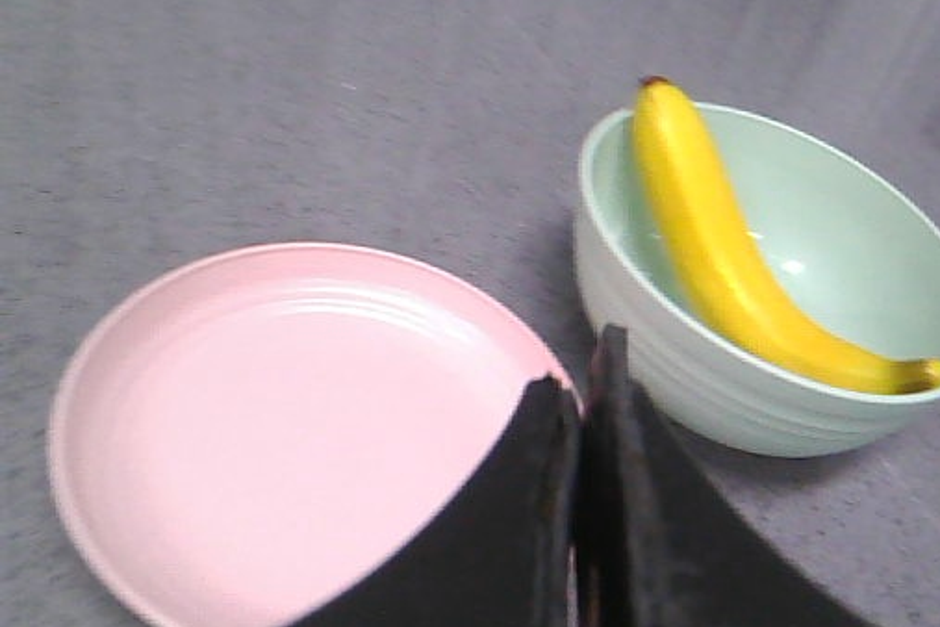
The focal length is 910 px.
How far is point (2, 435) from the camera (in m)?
0.33
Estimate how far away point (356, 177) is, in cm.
50.3
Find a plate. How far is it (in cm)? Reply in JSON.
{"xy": [279, 410], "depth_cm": 37.1}
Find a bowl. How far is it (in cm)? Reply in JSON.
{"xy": [846, 243], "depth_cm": 49.5}
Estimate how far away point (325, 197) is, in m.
0.48
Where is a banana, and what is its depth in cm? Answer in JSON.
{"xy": [731, 288], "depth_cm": 42.8}
